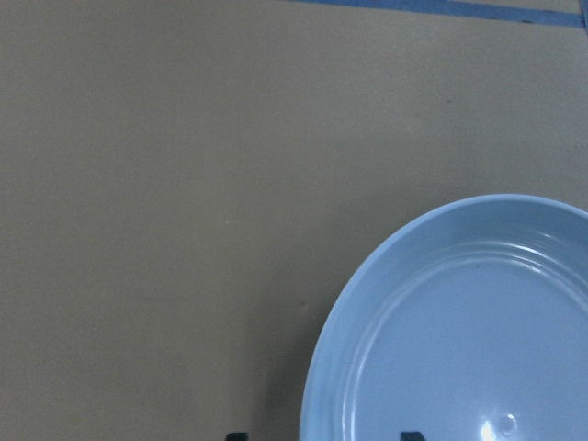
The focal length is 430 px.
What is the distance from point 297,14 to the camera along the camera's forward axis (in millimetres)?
213

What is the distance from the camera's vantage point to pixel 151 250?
177 millimetres

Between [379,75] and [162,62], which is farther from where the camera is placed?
[379,75]

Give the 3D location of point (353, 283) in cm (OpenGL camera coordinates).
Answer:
(2.4, -2.5, -17.6)

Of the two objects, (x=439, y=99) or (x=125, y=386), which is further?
(x=439, y=99)

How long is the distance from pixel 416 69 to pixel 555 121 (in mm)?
84

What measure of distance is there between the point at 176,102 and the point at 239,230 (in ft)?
0.211

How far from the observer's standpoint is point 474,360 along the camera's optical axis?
0.630ft

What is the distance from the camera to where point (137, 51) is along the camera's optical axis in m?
0.193

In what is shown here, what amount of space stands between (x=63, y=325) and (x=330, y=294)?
0.355 feet

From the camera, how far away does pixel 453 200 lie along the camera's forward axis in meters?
0.211

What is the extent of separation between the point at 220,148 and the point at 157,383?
0.102 meters

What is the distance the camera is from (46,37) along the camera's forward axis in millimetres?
186

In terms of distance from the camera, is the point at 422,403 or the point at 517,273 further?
the point at 517,273

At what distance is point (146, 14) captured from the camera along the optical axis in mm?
197

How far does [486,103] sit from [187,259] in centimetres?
17.2

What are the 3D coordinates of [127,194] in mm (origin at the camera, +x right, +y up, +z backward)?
(-70, 12, -180)

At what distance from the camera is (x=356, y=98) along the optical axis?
21.1cm

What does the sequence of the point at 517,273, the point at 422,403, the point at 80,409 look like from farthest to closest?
1. the point at 517,273
2. the point at 422,403
3. the point at 80,409

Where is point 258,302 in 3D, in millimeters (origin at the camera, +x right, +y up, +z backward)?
(-15, -34, -182)

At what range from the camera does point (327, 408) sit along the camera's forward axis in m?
0.171

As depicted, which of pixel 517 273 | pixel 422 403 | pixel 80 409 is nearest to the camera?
pixel 80 409

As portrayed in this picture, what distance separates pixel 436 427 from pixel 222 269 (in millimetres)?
114
